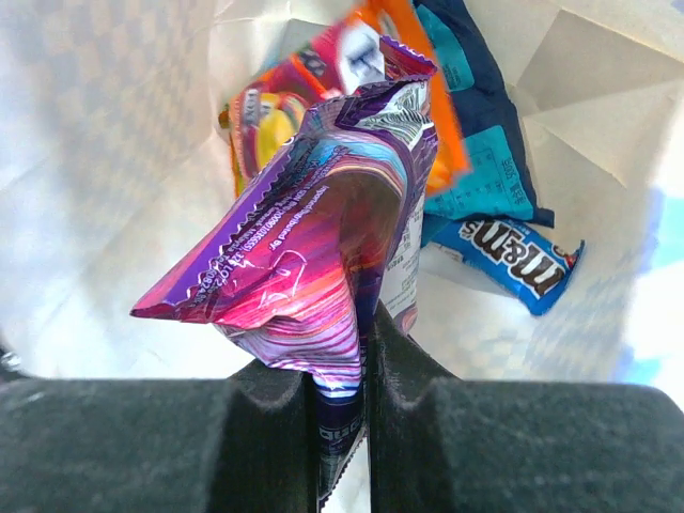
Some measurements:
Which is nearer to the camera, would you say: the surface at (338, 270) or the surface at (480, 357)? Answer: surface at (338, 270)
Please estimate how far the surface at (460, 212) lies from the surface at (455, 307). In cm, please. Just the number. Answer: 7.3
Report the depth value at the surface at (359, 17). In cm, please. Just the number. Answer: 25.1
Please tell me whether the surface at (455, 307) or the surface at (264, 220) is farther from the camera. Answer: surface at (455, 307)
Tell me how far it is between the surface at (338, 270) and the surface at (499, 351). In cm, please. Just the number. Answer: 25.1
how far away is the surface at (460, 212) from the camera in this shot
In cm, please. Just the number. Answer: 28.8
What is the distance between the surface at (359, 17) and the surface at (480, 357), measured point to point? In cm, please. Just the number. Answer: 24.0
the camera and the surface at (499, 351) less than 10 centimetres apart? Answer: No
